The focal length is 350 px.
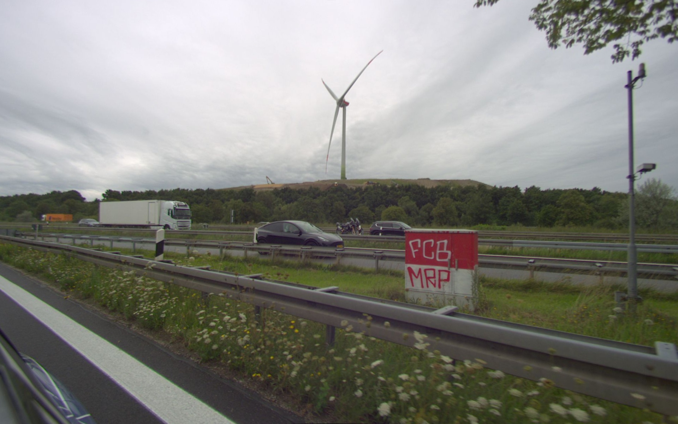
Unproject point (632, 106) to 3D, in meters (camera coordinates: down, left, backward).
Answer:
(-1.60, -4.73, -5.57)

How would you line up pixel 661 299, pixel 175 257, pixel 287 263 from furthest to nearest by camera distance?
1. pixel 175 257
2. pixel 287 263
3. pixel 661 299

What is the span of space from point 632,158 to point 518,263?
341 cm

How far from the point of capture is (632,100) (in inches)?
220

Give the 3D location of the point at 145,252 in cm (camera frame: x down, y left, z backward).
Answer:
(192, 893, -1673)

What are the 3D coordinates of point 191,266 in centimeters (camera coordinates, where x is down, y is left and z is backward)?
(200, 526, -1300)

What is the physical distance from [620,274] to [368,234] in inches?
636

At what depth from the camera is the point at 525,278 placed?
829cm

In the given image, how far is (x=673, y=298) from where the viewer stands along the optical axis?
687cm

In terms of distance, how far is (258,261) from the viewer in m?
12.7

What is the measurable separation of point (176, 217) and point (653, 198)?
1900 inches

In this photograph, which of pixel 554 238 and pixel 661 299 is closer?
pixel 661 299

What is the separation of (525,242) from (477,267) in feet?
88.9

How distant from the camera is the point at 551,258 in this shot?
8.49m

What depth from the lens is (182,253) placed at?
1548 centimetres

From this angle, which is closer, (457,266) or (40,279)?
(457,266)

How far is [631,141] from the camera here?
5561 mm

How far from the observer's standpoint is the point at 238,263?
12.9 meters

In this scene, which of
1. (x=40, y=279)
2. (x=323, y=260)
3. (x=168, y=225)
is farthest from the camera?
(x=168, y=225)

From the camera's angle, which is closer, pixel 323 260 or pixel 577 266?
pixel 577 266

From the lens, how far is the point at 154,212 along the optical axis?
1697 inches

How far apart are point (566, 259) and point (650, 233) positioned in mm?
26608

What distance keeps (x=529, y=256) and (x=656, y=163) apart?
12.1 ft
